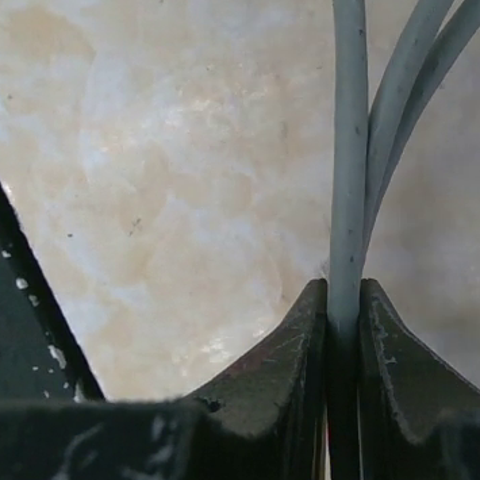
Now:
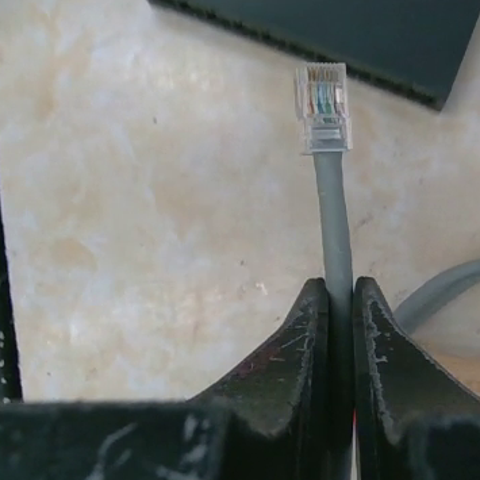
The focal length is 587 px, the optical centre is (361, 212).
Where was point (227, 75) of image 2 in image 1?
out of view
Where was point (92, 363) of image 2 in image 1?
[131, 209]
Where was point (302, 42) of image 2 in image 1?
out of view
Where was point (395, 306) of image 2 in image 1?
out of view
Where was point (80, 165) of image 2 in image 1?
out of view
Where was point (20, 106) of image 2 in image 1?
out of view
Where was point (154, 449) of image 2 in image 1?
on the gripper
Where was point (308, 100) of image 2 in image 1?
out of view
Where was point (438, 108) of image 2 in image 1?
out of view
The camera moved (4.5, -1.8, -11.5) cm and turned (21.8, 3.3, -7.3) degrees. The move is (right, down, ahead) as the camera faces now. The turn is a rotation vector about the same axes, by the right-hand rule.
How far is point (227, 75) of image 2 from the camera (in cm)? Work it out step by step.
Same point in image 1: out of view, so can't triangulate
Depth: about 29.3 cm
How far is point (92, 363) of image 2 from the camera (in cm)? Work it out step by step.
Same point in image 1: (131, 209)
Lens distortion: small
Without the rotation = (131, 209) rotated by (-21.8, -3.3, 7.3) degrees = (62, 410)
Shift in y = 410 - 363 = 47 px
Pixels from centre = 410 - 212 = 198 px
Depth = (focal length * move down - pixels from centre * move ahead) / shift = (587 * (-1.8) - 198 * (-11.5)) / 47 = (-1056.6 - (-2277)) / 47 = 1220.4 / 47 = 26.0 cm
